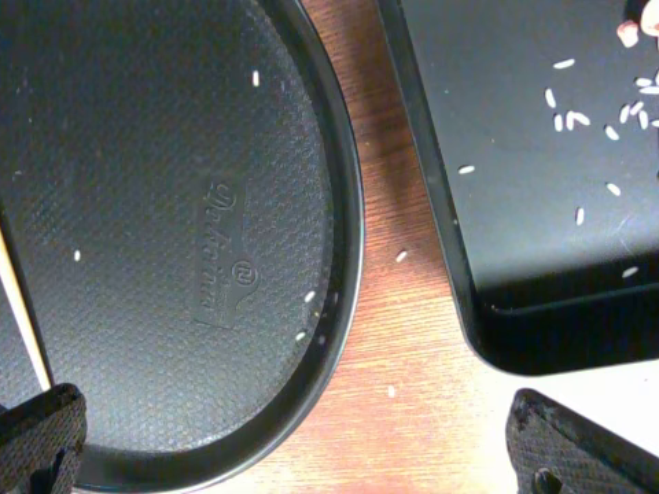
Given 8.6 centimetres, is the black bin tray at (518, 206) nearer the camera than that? No.
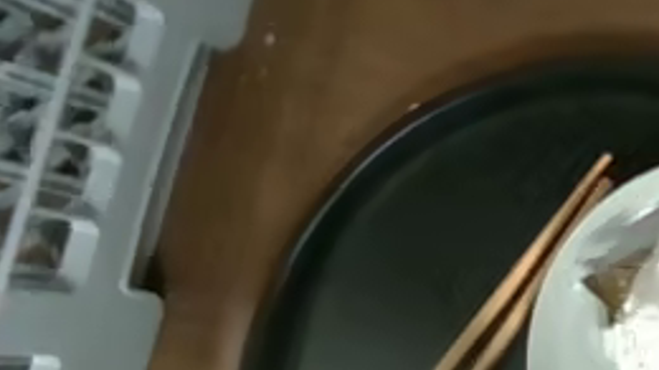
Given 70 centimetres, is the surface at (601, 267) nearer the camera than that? Yes.
